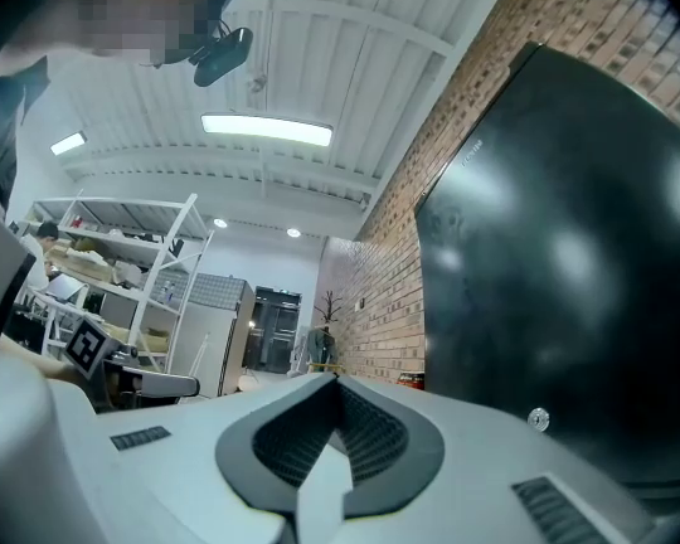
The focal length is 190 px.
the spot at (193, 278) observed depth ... 5.4 feet
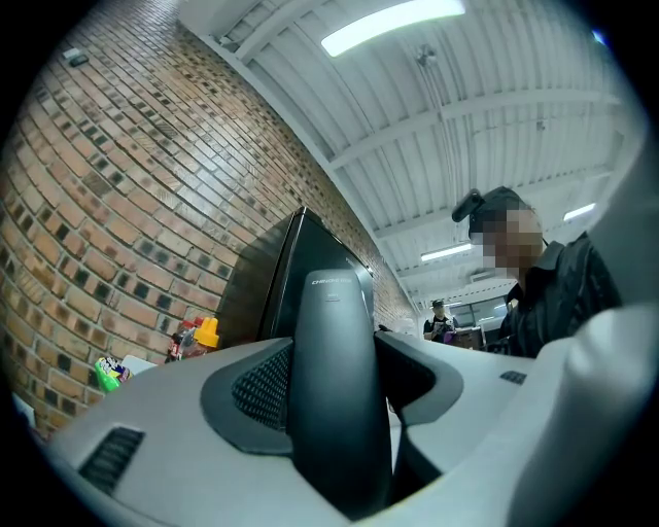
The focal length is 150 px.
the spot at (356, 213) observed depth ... 6.4 feet
